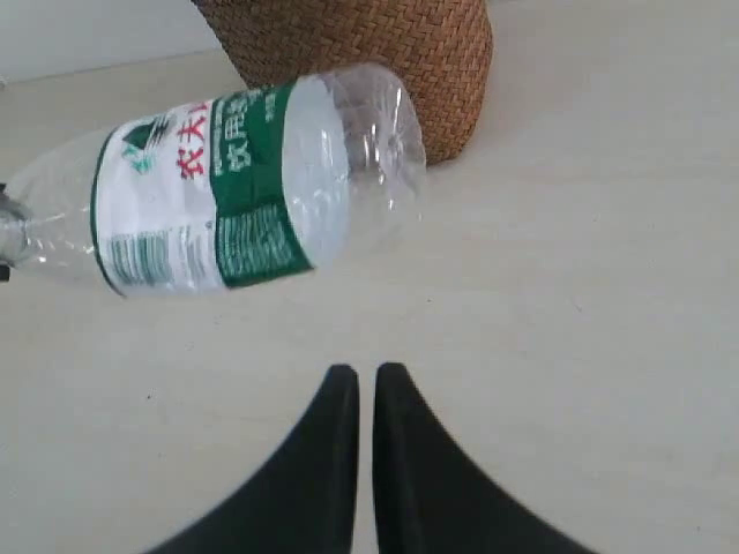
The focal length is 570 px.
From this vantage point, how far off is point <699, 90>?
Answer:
16.8 inches
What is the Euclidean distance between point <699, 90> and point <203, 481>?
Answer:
17.8 inches
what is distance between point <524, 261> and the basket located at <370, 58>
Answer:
6.9 inches
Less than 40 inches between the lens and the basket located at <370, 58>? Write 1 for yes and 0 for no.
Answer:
1
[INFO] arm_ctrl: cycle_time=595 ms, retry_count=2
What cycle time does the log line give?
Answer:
595 ms
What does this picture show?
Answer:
A clear plastic bottle with a green and white label is held above a pale surface, with a brown woven container behind it and dark gripper fingers at the bottom edge.
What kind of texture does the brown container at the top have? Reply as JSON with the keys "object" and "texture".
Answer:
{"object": "brown container", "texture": "woven"}
